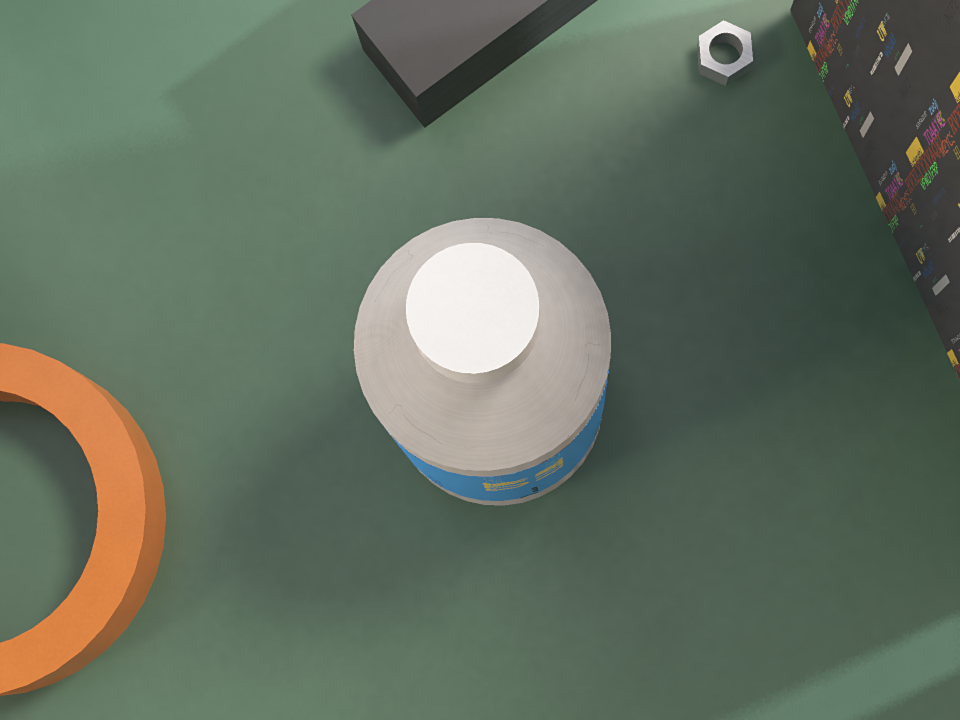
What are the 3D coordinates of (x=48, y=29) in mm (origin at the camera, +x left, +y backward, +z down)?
(140, -518, -107)

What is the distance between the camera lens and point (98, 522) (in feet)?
1.52

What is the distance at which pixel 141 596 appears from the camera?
47.8 centimetres

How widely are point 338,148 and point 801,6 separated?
0.15m

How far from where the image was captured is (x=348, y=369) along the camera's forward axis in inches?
19.39

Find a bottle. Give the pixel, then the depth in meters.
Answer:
[486, 358], 0.356 meters

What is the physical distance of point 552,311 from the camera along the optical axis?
0.38 m

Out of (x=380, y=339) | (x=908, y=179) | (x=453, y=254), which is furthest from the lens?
(x=908, y=179)

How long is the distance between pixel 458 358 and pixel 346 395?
14.0 centimetres

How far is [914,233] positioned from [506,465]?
15.7cm

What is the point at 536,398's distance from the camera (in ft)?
1.25

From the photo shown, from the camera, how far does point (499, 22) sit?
48.0 centimetres

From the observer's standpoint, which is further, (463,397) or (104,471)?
(104,471)

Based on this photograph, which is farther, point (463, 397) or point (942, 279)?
point (942, 279)

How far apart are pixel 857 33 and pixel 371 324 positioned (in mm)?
167

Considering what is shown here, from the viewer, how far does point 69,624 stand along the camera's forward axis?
1.505 ft

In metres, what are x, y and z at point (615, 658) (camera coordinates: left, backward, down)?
(-0.040, -0.472, 0.088)

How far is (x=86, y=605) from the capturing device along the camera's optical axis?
459 millimetres
